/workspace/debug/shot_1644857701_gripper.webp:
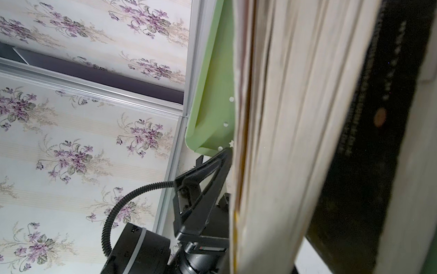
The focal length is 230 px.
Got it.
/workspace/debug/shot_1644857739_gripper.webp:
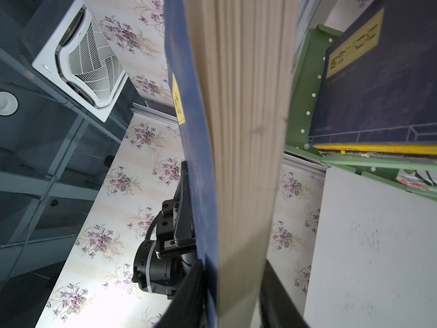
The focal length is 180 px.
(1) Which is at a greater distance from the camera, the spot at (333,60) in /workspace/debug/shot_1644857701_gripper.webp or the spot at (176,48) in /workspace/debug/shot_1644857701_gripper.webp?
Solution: the spot at (176,48) in /workspace/debug/shot_1644857701_gripper.webp
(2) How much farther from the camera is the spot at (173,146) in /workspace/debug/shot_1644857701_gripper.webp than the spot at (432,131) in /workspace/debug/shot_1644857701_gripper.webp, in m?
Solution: about 0.751 meters
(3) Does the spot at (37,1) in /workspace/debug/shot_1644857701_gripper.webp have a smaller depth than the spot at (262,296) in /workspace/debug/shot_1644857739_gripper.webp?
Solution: no
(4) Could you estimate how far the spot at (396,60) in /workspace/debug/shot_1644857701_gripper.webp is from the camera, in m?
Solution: about 0.066 meters
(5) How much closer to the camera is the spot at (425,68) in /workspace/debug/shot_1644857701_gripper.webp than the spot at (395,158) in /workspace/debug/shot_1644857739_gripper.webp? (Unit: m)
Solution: 0.096 meters
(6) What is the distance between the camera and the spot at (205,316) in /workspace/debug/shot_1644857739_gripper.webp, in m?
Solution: about 0.086 meters
